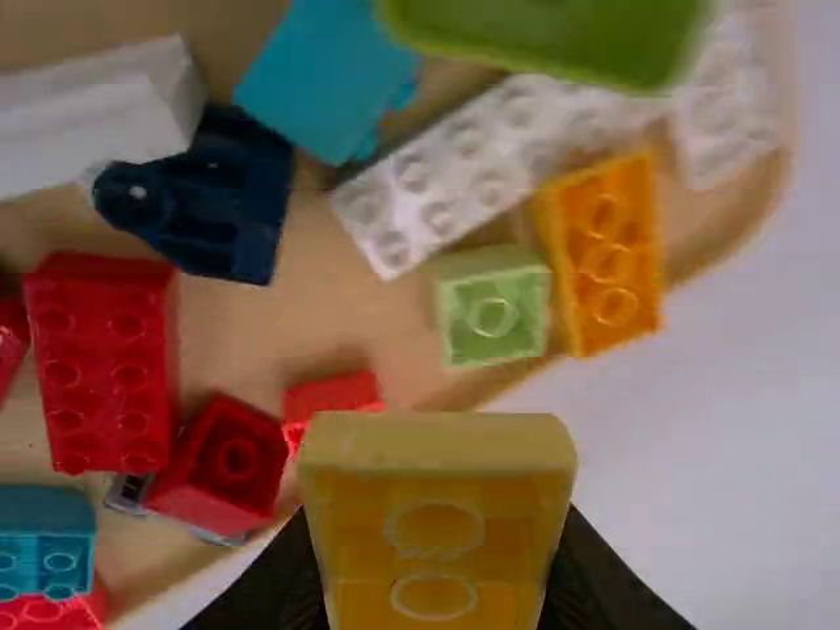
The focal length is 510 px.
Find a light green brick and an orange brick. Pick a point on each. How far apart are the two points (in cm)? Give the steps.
Light green brick: at (491, 305), depth: about 15.9 cm
Orange brick: at (605, 256), depth: about 16.2 cm
Offset in the image plane: about 4.0 cm
Depth offset = 16.2 - 15.9 = 0.3 cm
Straight-line distance = sqrt(offset in the image plane^2 + depth offset^2) = sqrt(4.0^2 + 0.3^2) = 4.0 cm
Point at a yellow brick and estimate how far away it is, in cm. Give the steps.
Location: (440, 512)
Edges: (307, 521), (563, 521)
Size in the image = 563 - 307 = 256 px
Physical size: about 3.4 cm
Distance = focal length * physical size / size in the image = 510 * 3.4 / 256 = 6.8 cm
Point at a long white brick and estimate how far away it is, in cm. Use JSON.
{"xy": [460, 171], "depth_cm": 14.6}
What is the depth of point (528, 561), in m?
0.07
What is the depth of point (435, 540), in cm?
6.8
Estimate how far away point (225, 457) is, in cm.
17.1
